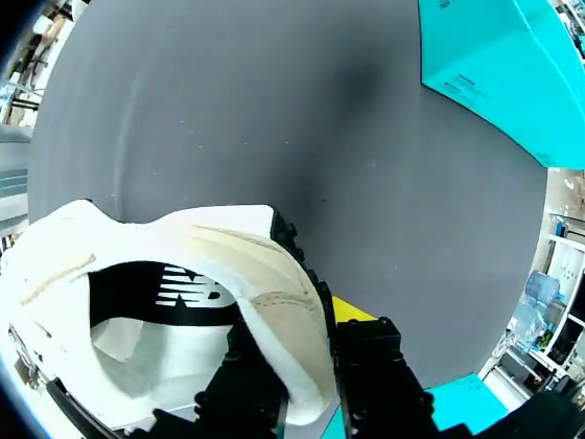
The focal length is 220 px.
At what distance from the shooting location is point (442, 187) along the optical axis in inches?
7.15

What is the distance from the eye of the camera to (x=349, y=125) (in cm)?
17.2

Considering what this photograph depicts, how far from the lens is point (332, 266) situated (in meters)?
0.195

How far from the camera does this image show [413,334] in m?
0.213

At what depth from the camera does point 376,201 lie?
7.25 inches

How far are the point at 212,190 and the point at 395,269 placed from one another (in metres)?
0.187

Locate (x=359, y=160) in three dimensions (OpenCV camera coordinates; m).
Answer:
(0.057, -0.051, 0.178)

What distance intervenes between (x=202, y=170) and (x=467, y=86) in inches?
10.10

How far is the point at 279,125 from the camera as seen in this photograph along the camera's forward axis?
172 mm

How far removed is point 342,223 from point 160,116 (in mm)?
202

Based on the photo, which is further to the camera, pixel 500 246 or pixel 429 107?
pixel 500 246

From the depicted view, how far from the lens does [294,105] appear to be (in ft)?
0.554

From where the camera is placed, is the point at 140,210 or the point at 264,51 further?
the point at 140,210

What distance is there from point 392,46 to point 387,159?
0.126 metres

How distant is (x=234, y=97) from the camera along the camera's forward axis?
0.548ft

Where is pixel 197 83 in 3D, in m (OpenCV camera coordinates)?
(-0.092, -0.126, 0.163)

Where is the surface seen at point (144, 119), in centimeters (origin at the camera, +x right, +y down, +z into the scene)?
(-15.2, -9.8, 16.8)

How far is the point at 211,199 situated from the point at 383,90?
0.607 ft

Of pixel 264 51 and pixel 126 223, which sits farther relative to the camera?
pixel 126 223

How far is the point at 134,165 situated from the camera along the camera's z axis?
17.6cm
